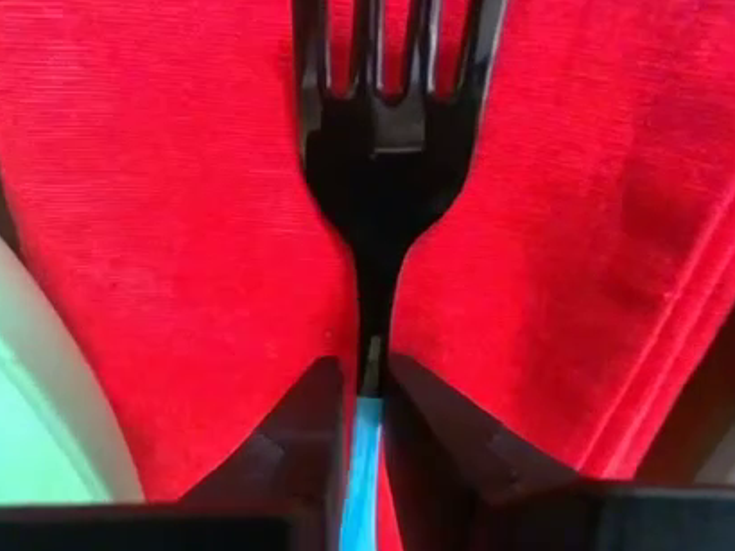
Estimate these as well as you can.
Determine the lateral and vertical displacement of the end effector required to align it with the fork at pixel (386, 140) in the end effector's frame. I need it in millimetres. 2 millimeters to the right, then 45 millimeters up.
